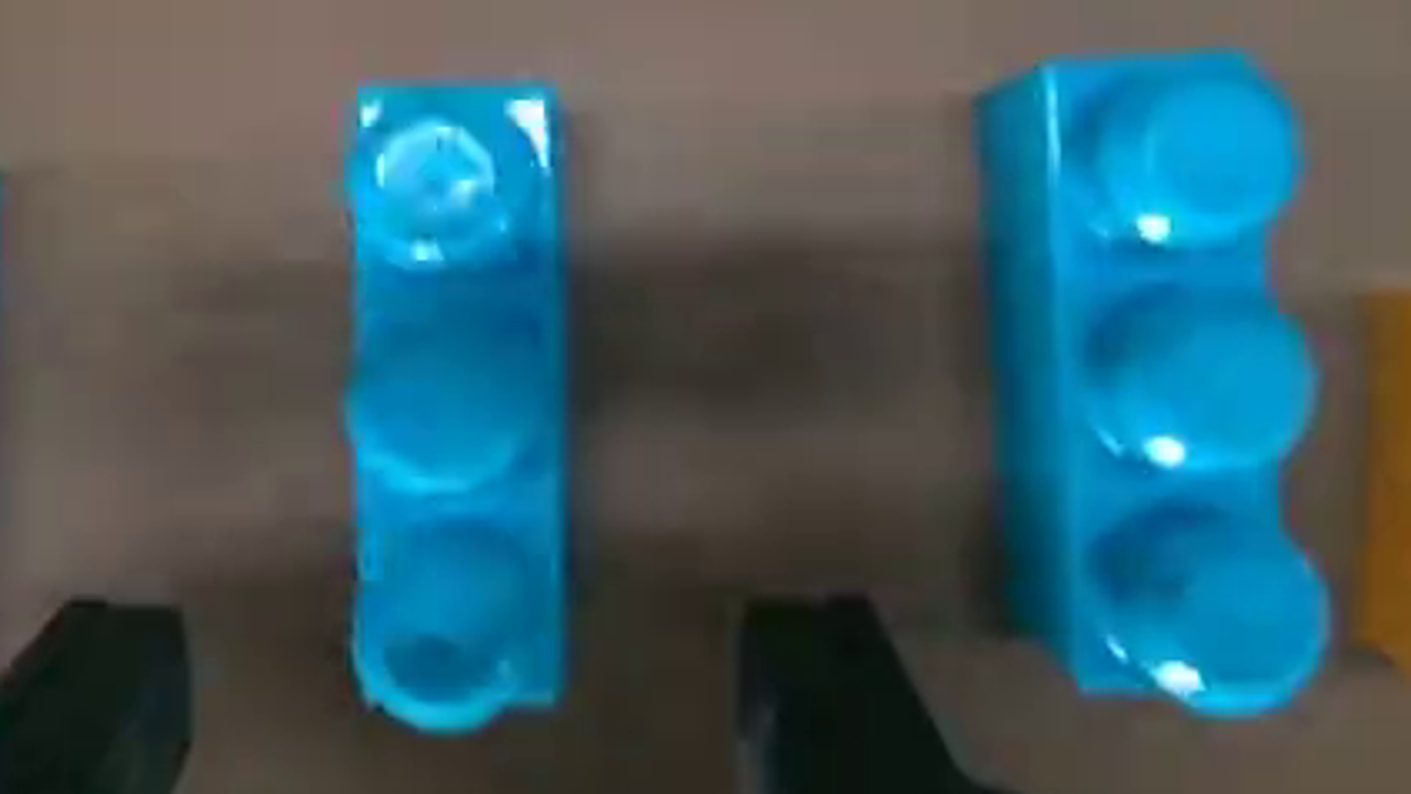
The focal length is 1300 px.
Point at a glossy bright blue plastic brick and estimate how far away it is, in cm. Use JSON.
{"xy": [451, 181], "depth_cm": 18.4}
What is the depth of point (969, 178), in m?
0.229
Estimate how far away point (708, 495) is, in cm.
23.1
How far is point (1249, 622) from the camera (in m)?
0.173
